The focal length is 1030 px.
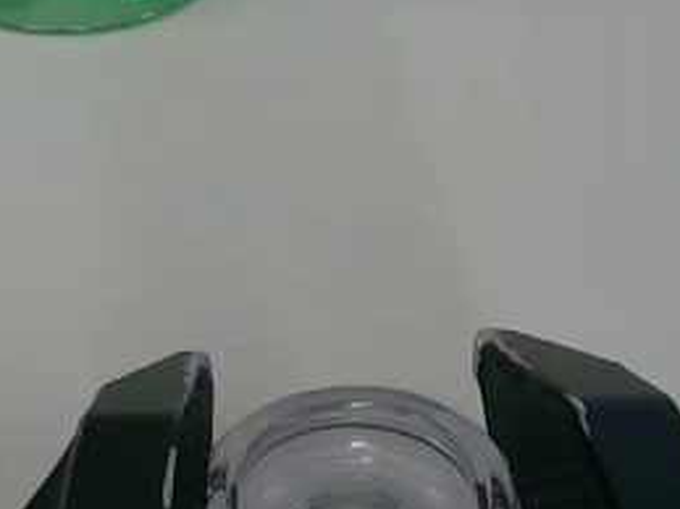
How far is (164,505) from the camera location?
0.223 ft

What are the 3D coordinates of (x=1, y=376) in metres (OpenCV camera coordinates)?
(-0.043, 0.015, 0.127)

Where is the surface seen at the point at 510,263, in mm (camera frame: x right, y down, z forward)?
(24, 1, 151)

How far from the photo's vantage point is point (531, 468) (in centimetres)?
8.5

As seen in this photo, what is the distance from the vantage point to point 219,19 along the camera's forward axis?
0.188 metres

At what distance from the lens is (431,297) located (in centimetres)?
14.5

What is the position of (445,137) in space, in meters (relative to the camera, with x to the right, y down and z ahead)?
(0.017, -0.019, 0.171)

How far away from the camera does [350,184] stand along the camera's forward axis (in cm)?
16.0

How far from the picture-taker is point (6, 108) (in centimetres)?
16.5

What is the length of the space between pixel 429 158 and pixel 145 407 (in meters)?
0.096

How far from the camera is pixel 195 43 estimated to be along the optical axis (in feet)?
0.601

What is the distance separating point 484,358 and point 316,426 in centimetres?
2.0

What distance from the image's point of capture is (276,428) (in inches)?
3.50

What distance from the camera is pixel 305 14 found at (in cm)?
19.2
